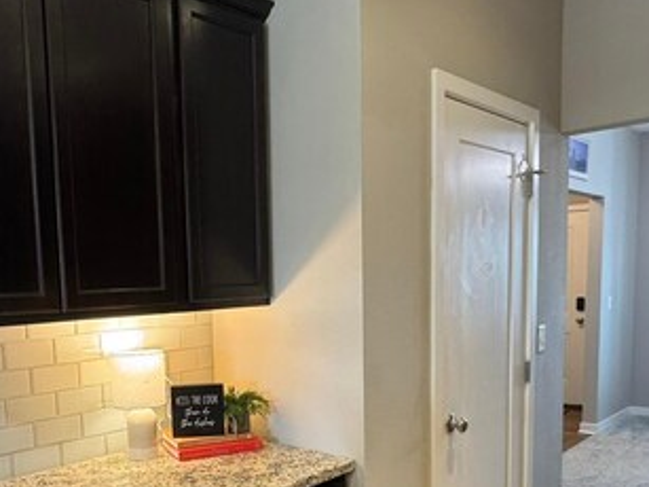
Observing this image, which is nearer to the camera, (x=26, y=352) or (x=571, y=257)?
(x=26, y=352)

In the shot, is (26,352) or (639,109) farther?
(639,109)

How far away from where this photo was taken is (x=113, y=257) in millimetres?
1643

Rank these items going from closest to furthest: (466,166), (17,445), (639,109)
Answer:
1. (17,445)
2. (466,166)
3. (639,109)

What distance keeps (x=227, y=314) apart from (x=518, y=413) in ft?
4.44

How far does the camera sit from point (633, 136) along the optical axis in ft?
21.7

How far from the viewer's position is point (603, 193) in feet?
19.5

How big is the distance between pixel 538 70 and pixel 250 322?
66.2 inches

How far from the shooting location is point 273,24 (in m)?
2.16

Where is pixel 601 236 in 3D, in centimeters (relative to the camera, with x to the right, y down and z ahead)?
(246, -1, 609)

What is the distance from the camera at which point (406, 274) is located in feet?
6.84

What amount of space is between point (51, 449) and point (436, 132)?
1600 mm

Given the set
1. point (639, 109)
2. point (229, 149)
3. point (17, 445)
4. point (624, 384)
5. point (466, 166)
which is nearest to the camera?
point (17, 445)

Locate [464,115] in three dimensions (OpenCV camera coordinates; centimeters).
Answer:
(48, -43, 240)

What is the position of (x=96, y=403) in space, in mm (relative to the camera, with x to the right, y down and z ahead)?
(-737, 513, 1894)

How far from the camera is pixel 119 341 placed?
197 centimetres

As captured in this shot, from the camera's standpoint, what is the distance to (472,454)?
2.40 meters

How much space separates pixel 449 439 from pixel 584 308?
443 cm

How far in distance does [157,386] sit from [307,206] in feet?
2.45

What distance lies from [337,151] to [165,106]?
52 cm

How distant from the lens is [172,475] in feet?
5.64

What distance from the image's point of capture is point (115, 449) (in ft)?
6.35
